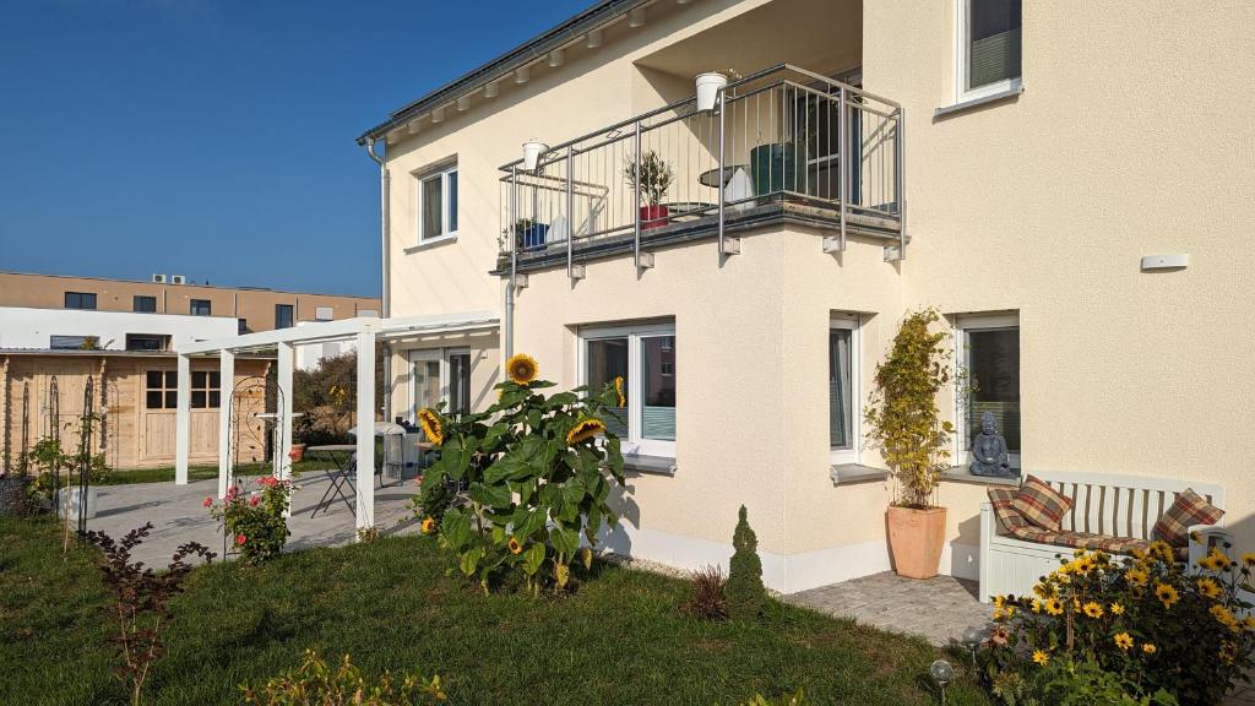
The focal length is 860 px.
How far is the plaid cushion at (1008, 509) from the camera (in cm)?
622.7
